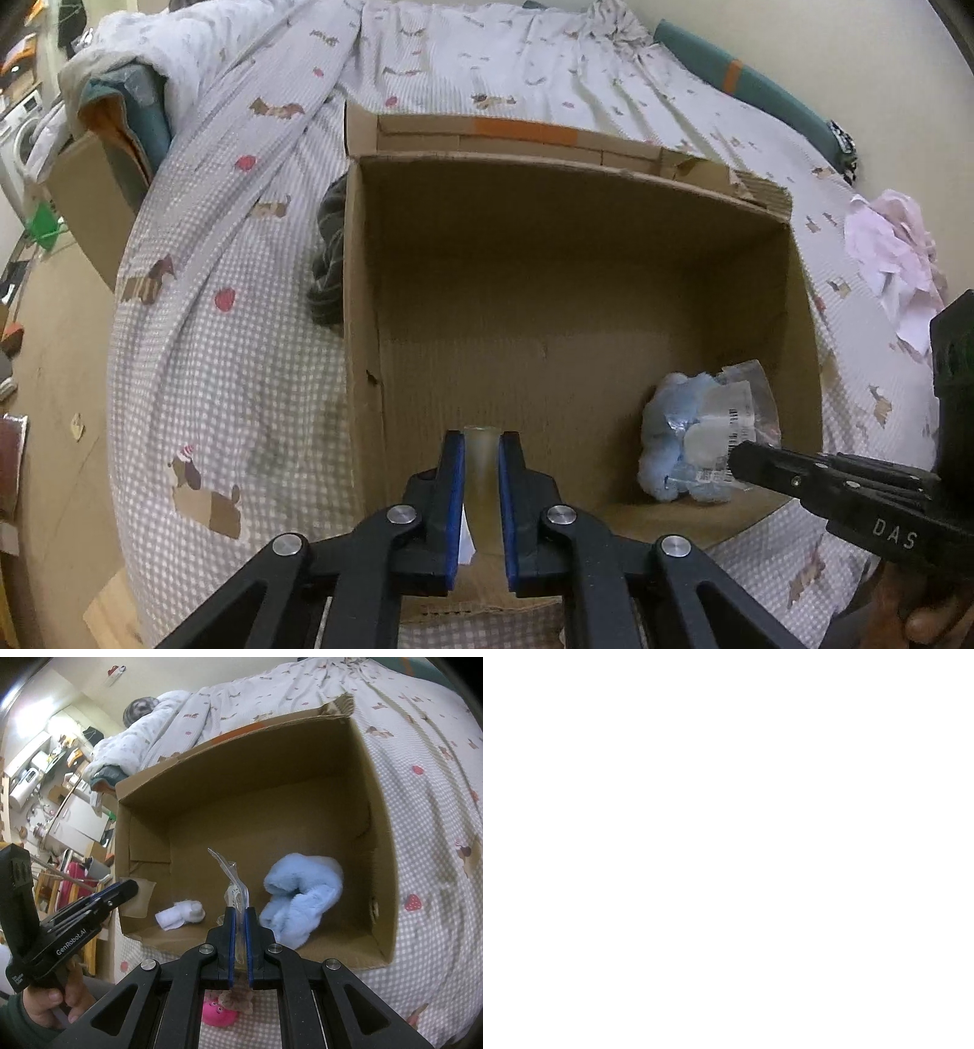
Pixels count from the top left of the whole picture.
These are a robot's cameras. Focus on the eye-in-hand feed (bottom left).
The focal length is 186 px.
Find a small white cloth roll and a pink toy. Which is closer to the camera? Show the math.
Small white cloth roll: pixel (181, 916), depth ≈ 24.0 cm
Pink toy: pixel (217, 1014), depth ≈ 15.5 cm
Comparison: 15.5 < 24.0
Answer: pink toy
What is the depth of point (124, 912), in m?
0.180
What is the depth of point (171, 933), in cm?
21.9
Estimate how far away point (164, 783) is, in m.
0.185
